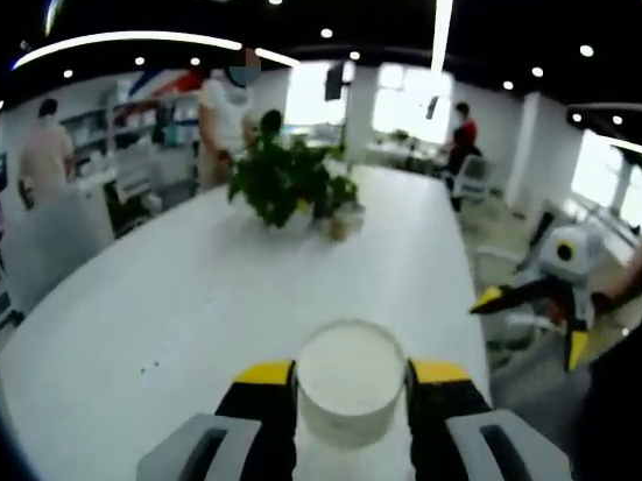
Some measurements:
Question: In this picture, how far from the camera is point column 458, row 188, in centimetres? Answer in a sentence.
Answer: Relative to the camera, point column 458, row 188 sits at a depth of 245.6 centimetres.

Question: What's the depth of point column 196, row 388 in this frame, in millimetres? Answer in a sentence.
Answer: Seen from the camera, point column 196, row 388 lies at a depth of 318 millimetres.

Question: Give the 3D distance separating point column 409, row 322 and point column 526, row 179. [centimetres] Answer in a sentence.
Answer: The segment joining point column 409, row 322 and point column 526, row 179 has a length of 468.8 centimetres.

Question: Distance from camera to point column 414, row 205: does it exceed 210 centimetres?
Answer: No.

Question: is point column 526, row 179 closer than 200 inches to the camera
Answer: Yes.

